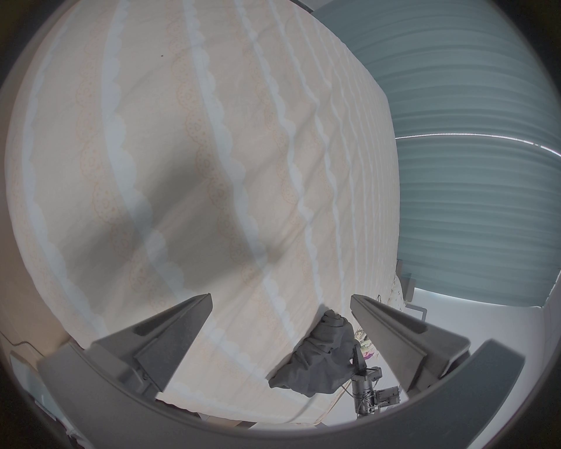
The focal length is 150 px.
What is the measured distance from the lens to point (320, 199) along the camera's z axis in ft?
0.681

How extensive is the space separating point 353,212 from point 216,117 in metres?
0.289

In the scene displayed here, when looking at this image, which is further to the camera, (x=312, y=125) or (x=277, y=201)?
(x=312, y=125)

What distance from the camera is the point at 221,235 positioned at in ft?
0.391

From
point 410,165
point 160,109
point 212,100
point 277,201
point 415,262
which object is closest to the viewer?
point 160,109

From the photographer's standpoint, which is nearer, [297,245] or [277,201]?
[277,201]

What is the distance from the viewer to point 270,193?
0.487 ft

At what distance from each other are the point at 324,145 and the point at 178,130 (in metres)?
0.189

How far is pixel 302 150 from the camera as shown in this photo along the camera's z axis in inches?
6.84

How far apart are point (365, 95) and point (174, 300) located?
66.8 centimetres

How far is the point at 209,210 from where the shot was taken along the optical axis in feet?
0.363

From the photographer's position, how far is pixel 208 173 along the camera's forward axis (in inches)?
4.17

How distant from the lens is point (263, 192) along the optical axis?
14.3 centimetres

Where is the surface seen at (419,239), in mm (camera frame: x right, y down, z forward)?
(1461, 158, 1231)

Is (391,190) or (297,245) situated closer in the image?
(297,245)

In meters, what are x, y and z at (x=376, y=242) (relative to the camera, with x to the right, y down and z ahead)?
(0.332, 0.060, 0.468)

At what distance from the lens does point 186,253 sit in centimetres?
10.1

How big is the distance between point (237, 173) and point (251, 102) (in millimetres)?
74

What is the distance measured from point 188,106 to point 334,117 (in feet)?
0.769

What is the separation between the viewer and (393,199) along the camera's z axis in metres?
0.708

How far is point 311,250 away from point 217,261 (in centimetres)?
13.0

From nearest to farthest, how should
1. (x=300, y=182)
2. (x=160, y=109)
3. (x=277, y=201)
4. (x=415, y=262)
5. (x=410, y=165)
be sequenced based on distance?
(x=160, y=109)
(x=277, y=201)
(x=300, y=182)
(x=410, y=165)
(x=415, y=262)

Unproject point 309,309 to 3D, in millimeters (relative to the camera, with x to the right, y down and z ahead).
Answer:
(49, 138, 225)
